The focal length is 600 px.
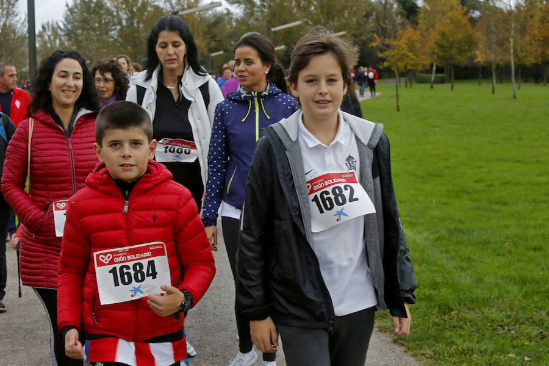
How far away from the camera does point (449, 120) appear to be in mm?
23453

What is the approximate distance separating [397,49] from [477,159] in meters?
14.8

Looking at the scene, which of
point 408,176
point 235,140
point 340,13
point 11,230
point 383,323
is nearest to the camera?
point 235,140

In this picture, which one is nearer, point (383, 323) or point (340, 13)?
point (383, 323)

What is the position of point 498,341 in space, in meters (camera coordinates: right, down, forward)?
(1.71, 1.21, 4.61)

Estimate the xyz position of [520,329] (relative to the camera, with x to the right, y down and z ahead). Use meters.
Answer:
(1.98, 1.18, 4.86)

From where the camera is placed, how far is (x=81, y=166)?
3627 mm

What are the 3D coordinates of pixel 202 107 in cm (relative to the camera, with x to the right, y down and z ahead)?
(-53, -56, 446)

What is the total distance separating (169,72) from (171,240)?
206cm

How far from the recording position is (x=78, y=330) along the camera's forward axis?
8.80ft

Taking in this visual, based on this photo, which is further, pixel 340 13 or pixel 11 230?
pixel 340 13

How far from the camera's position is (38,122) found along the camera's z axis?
367 centimetres

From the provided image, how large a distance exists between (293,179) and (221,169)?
157 cm

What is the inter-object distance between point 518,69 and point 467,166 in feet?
183

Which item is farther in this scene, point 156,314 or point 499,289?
point 499,289

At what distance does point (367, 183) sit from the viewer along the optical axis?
2525 mm

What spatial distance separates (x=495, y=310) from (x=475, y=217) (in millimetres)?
4087

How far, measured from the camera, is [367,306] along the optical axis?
254cm

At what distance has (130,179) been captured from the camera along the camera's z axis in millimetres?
2736

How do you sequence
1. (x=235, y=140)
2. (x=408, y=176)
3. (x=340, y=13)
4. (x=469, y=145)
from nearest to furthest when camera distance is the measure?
(x=235, y=140) < (x=408, y=176) < (x=469, y=145) < (x=340, y=13)

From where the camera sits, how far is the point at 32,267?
3506 millimetres

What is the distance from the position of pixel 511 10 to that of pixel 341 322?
132 feet

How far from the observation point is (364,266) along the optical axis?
2559mm
